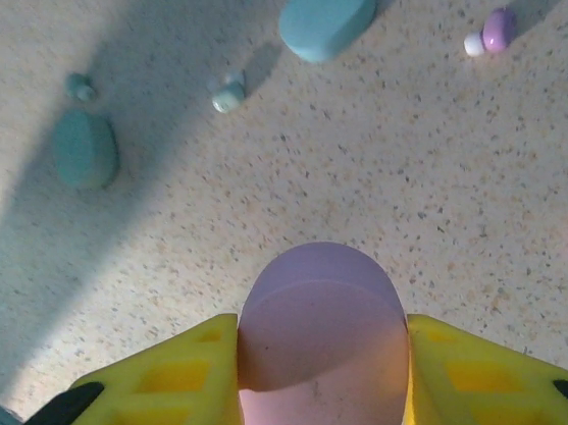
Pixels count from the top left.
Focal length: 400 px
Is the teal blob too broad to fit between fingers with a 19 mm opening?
yes
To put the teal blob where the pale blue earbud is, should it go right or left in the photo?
right
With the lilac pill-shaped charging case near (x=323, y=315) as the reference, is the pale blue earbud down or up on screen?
up
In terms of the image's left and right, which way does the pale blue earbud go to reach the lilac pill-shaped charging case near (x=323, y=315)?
right
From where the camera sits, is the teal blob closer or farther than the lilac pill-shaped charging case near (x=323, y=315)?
farther
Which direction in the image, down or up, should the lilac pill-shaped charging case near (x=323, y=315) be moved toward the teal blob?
up
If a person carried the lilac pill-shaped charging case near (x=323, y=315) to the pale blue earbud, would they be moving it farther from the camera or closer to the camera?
farther
